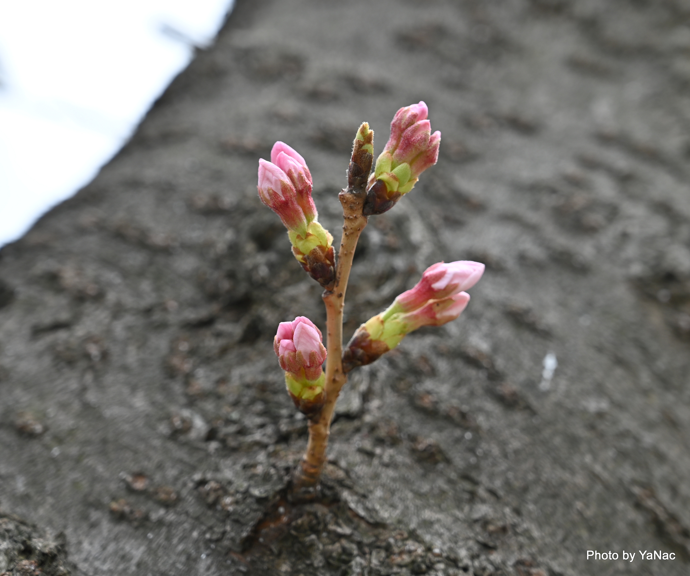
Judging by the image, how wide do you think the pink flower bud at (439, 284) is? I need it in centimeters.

0.6 cm.

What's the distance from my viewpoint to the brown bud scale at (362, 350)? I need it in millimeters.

110 mm.

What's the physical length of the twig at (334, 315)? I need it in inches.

2.5 in.

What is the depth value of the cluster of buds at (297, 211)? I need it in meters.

0.103 m.

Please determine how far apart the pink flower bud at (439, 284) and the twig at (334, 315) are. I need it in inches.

0.8 in.

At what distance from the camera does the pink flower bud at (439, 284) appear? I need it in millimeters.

110 mm.

